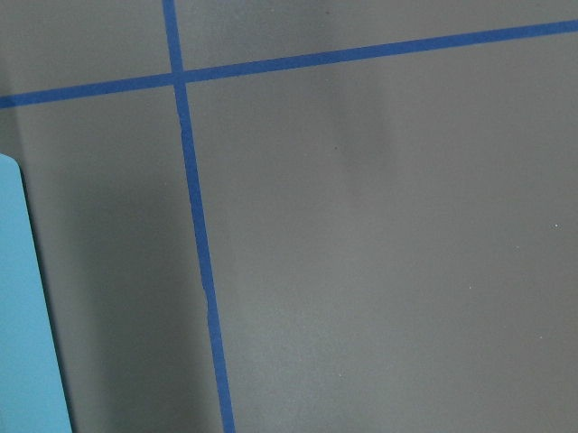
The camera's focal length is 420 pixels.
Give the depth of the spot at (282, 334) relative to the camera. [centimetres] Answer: 36.9 centimetres
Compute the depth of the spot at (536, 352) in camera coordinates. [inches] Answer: 14.8 inches
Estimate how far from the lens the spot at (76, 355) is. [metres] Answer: 0.364 metres
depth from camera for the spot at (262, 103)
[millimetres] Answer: 361 millimetres
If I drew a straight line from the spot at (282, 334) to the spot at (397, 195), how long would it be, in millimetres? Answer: 160 millimetres
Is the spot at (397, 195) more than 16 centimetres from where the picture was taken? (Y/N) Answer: Y
